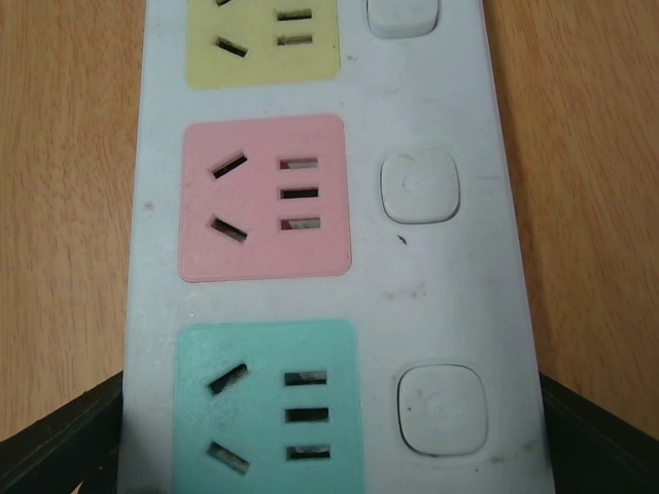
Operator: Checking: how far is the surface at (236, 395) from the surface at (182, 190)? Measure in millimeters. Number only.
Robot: 41
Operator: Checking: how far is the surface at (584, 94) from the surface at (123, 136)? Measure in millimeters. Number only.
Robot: 134
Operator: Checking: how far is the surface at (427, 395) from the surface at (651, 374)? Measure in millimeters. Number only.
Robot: 67
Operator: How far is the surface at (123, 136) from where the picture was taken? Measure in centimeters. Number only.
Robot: 12
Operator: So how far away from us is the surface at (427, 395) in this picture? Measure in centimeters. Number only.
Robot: 7
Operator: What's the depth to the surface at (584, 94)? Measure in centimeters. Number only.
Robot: 11
